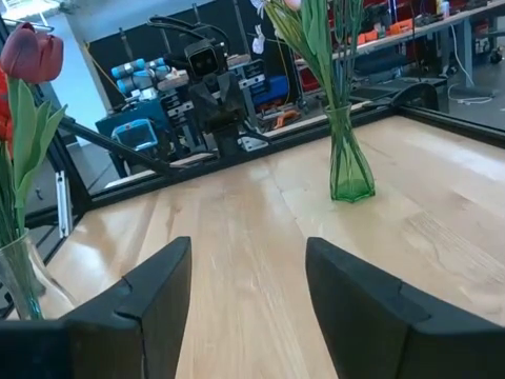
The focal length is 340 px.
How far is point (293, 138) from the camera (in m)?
0.75
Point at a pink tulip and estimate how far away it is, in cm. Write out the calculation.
Pixel: (32, 57)
Edges: (22, 78), (44, 34)
Apparent size = √((44 - 22)² + (78 - 34)²) = 49 px
Actual size ≈ 4.4 cm
Distance from the camera = focal length × actual size / apparent size = 340 × 4.4 / 49 = 30.5 cm
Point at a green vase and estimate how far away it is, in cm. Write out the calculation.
Pixel: (351, 179)
Edges: (346, 106), (353, 201)
Apparent size = √((353 - 346)² + (201 - 106)²) = 95 px
Actual size ≈ 13.2 cm
Distance from the camera = focal length × actual size / apparent size = 340 × 13.2 / 95 = 47.2 cm
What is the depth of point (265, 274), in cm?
39.6
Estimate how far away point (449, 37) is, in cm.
328.5
